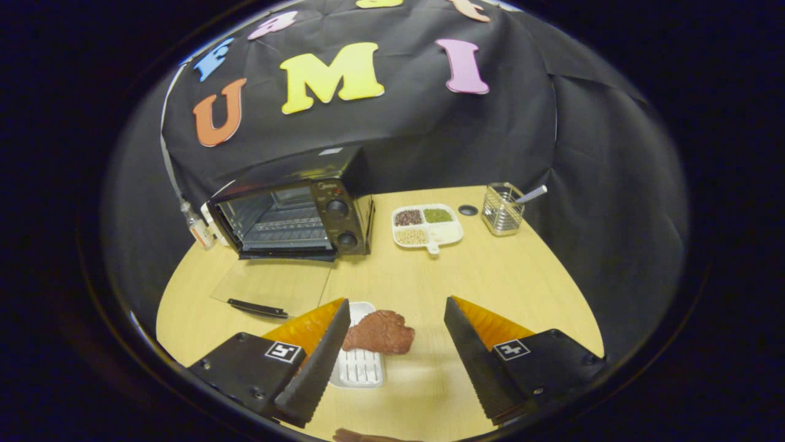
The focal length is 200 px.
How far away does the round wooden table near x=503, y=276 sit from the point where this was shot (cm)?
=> 32.2
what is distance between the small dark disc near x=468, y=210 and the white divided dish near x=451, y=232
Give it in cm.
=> 12.3
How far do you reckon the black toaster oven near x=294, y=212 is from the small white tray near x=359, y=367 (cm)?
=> 46.5
